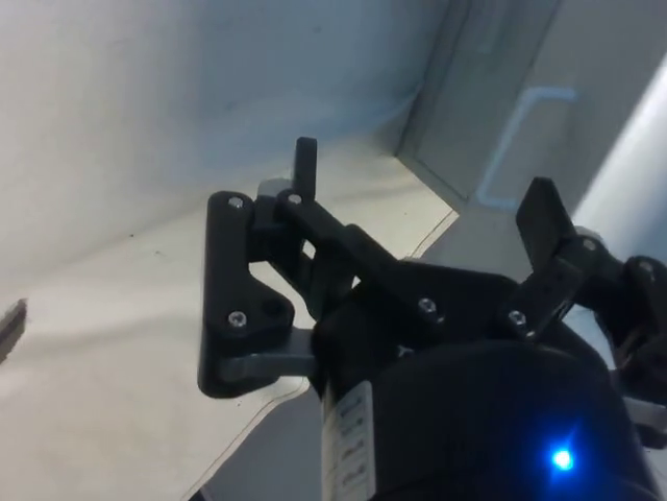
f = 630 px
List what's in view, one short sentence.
A black two-finger gripper with a lit blue LED, a pale sheet-like surface, a grey panel with a pale handle, and part of a dark object at the left edge.
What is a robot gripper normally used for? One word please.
Grasping
For this image, is the camera closer to the spot at [141, 176] or not, when compared with the spot at [99, 324]?
yes
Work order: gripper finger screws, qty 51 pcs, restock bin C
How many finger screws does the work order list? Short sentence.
The work order lists 51 pcs of gripper finger screws.
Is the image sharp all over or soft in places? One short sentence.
The image is soft and a bit hazy, especially in the background.
